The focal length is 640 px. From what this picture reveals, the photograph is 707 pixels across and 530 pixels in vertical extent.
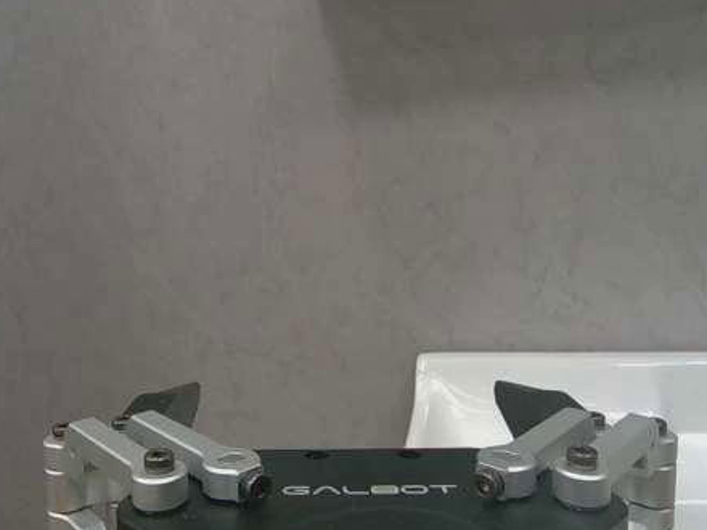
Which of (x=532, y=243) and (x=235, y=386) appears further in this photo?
(x=235, y=386)

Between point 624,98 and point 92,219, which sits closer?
point 624,98

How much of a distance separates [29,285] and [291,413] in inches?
13.05

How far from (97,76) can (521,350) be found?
0.499 meters

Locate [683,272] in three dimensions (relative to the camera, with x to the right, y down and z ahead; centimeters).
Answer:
(28.6, 0.6, 56.2)

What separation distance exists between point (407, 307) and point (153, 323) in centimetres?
27.7

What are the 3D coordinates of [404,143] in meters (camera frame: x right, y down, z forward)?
(0.046, -0.111, 0.580)

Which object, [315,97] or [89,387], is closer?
[315,97]

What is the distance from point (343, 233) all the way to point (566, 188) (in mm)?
207

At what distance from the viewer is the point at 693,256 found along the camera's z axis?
1.829 feet

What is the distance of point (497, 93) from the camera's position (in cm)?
55.5

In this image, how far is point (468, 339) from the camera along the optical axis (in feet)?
2.011

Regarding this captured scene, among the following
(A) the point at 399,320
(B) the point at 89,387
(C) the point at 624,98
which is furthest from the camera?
(B) the point at 89,387

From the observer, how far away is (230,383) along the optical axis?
2.216ft

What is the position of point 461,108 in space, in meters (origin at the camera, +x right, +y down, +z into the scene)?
(0.096, -0.139, 0.563)

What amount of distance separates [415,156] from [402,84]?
0.066m

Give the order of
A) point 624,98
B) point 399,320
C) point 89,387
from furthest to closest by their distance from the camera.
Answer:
point 89,387 > point 399,320 > point 624,98

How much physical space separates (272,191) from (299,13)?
168 mm

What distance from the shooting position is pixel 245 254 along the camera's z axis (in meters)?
0.636

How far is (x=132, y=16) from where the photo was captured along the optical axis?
23.45 inches

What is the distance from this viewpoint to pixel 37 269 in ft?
2.250

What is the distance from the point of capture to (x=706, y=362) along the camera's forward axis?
0.556 m

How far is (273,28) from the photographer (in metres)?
0.575
